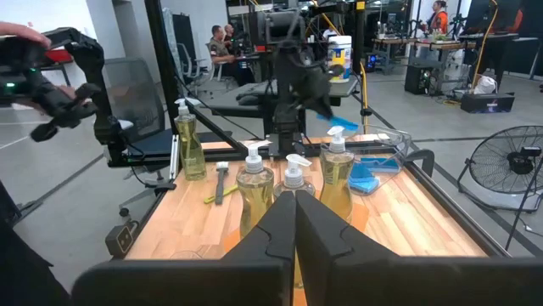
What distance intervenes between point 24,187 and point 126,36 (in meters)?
4.174

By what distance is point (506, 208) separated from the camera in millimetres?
1899

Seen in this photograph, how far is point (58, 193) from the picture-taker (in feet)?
8.118

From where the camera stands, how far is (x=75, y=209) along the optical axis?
221.2 centimetres

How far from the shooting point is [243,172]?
446 millimetres

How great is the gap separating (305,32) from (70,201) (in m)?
2.581

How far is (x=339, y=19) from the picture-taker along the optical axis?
1.400 metres

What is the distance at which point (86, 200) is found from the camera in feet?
7.671

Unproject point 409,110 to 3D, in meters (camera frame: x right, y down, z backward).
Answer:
(2.090, -0.649, -4.071)

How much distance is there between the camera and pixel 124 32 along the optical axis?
18.533 feet

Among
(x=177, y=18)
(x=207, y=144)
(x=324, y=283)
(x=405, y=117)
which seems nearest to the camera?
(x=324, y=283)

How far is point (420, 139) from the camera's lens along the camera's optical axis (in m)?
3.113

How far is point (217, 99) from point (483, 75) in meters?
4.282

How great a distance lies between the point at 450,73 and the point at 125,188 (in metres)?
5.284

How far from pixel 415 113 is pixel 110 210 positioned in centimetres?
397.1

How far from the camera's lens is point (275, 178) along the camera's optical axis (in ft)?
2.746

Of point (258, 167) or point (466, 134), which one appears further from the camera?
point (466, 134)

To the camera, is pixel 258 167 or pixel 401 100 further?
pixel 401 100

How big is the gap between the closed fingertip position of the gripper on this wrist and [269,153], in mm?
835

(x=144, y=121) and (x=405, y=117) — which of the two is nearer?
(x=144, y=121)

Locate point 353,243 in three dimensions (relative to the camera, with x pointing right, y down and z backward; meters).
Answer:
(0.020, 0.021, -0.064)

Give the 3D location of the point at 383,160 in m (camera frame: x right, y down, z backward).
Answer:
(0.361, 0.018, -0.867)

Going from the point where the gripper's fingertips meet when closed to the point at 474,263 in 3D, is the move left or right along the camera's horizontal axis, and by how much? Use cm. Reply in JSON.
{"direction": "right", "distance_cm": 1.7}

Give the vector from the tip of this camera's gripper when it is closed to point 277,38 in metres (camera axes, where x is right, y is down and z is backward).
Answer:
(0.007, -0.267, -0.480)

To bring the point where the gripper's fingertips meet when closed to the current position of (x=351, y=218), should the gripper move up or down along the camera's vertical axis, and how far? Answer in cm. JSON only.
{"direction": "down", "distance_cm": 10.9}

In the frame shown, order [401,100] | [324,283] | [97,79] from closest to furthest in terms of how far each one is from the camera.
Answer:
[324,283], [97,79], [401,100]

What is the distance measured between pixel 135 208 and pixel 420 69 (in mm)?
4842
